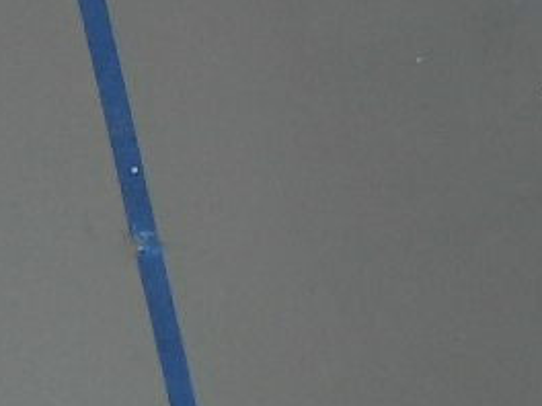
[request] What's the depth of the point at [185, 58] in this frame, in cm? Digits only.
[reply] 35.6
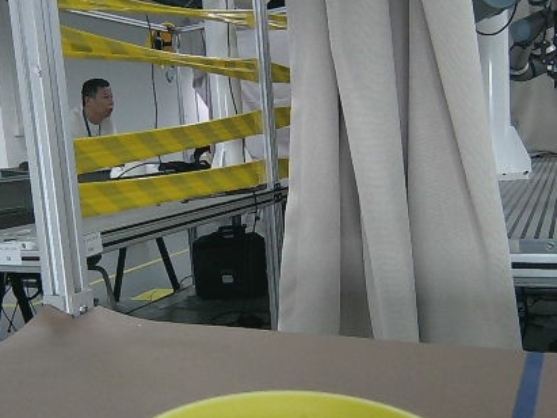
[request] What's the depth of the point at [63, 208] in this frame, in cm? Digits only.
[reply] 55.8
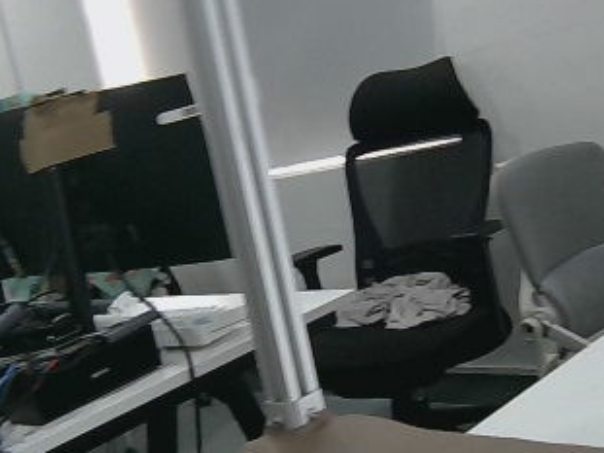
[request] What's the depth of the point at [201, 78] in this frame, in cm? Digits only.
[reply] 78.8
